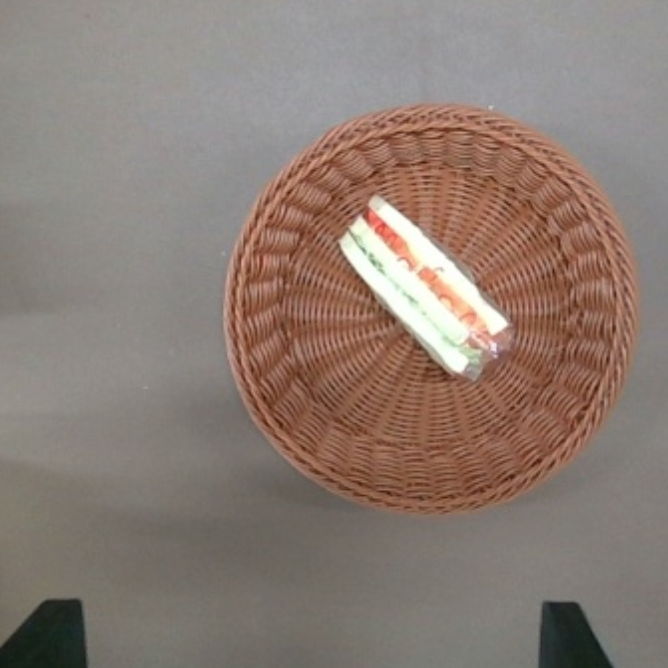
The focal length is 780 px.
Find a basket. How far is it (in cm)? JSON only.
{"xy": [341, 389], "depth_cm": 60.3}
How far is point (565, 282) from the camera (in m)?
0.580
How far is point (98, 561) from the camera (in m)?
0.650
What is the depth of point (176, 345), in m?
0.612
